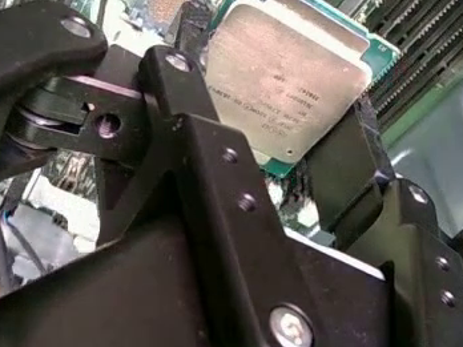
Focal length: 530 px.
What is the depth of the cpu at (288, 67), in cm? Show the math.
Actual size ≈ 4.7 cm
Opposite edges: (222, 4), (341, 118)
Apparent size = √((341 − 222)² + (118 − 4)²) = 165 px
Depth = focal length × actual size / apparent size = 530 × 4.7 / 165 = 15.1 cm
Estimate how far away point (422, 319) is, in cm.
8.4
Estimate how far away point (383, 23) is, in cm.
18.2
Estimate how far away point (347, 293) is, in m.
0.091
